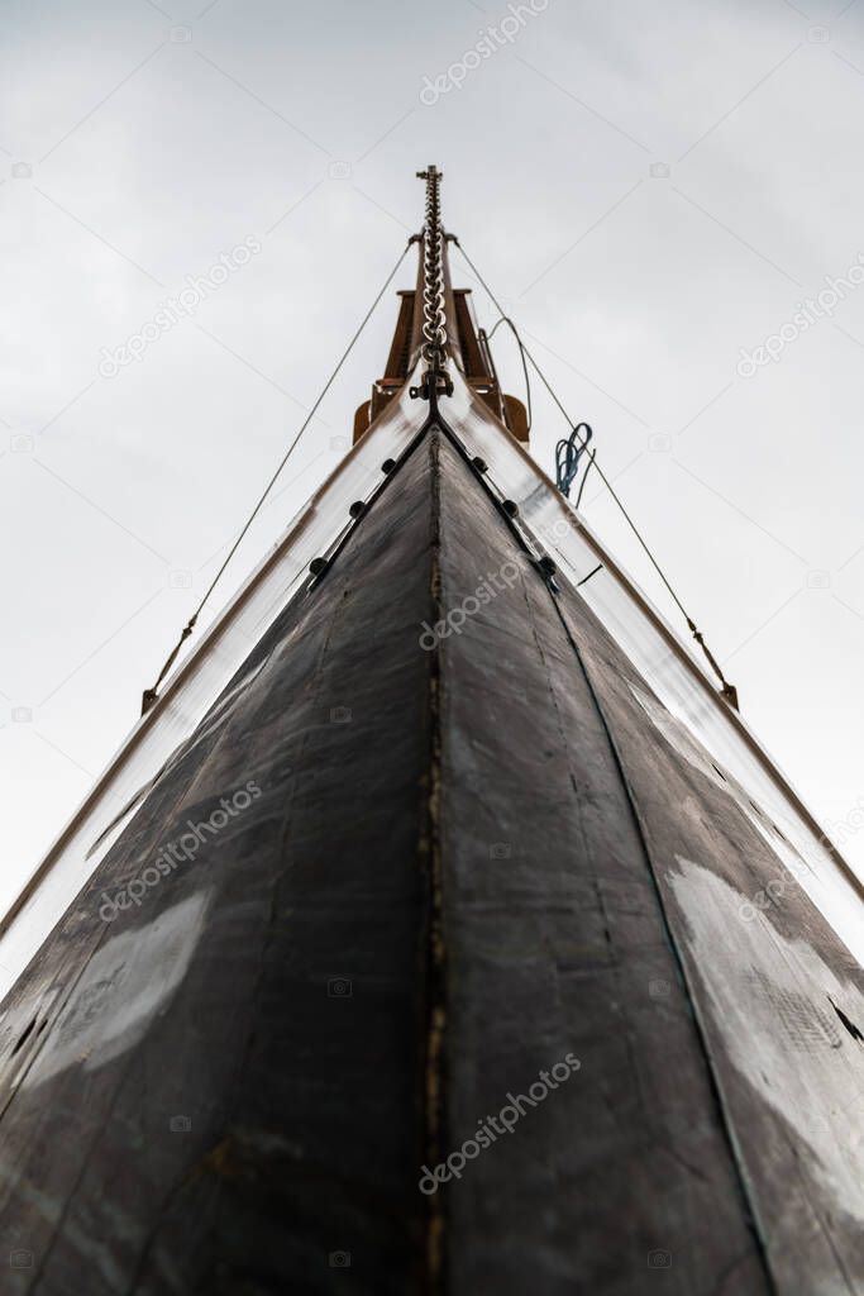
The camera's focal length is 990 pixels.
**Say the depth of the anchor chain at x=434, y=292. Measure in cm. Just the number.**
281.6

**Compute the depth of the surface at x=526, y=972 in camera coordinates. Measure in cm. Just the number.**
118.8

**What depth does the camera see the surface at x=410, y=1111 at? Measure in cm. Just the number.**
107.3

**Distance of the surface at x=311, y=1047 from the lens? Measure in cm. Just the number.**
115.2

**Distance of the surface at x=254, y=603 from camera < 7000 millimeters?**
yes

